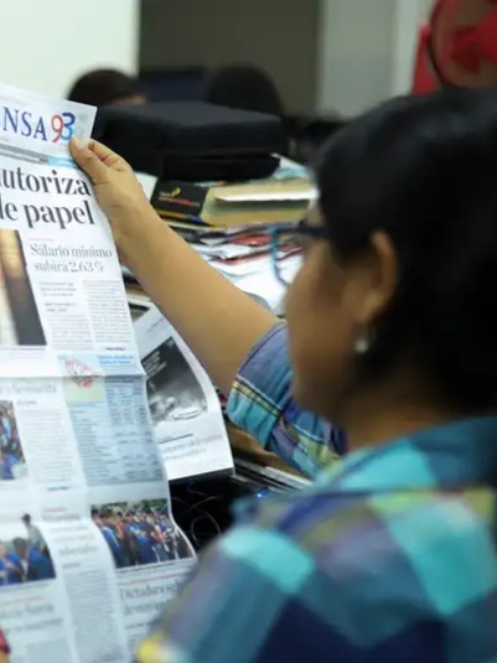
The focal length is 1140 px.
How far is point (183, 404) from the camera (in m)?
1.320
